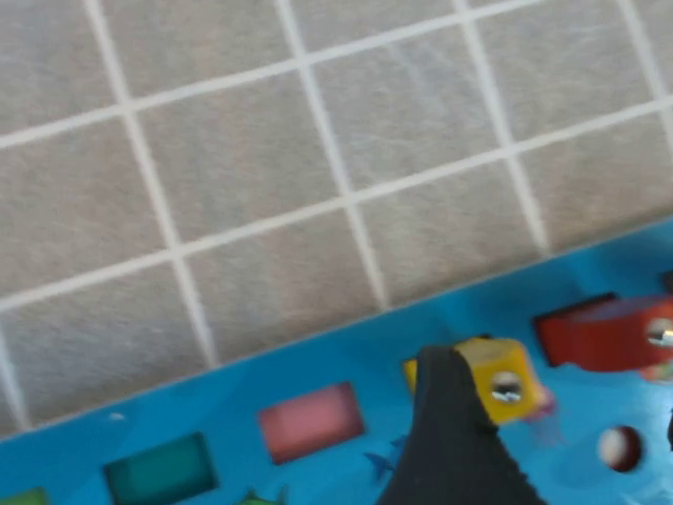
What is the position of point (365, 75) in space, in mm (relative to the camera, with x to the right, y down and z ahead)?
(7, -49, 169)

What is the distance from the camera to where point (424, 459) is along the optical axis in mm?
74

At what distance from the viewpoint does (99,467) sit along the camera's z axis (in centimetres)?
14.8

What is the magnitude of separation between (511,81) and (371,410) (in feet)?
0.31

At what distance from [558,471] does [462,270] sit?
0.182ft

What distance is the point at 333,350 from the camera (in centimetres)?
15.7

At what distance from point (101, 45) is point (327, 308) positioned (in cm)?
8.8

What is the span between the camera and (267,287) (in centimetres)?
16.2

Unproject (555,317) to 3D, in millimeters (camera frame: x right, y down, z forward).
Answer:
(53, 14, 158)

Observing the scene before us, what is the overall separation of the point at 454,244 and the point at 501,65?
51mm

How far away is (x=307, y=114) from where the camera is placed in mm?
167

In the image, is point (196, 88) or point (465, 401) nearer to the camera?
point (465, 401)

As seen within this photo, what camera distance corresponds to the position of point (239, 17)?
0.549 feet

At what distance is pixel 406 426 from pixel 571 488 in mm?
45

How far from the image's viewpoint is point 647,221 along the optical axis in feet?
0.57

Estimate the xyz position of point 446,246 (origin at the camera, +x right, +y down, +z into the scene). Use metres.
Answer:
(0.028, -0.003, 0.167)

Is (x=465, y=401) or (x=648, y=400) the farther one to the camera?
(x=648, y=400)

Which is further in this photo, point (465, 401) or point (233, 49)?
point (233, 49)

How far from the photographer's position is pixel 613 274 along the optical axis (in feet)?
0.54

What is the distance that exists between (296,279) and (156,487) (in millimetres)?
59

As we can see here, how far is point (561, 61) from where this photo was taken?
176mm
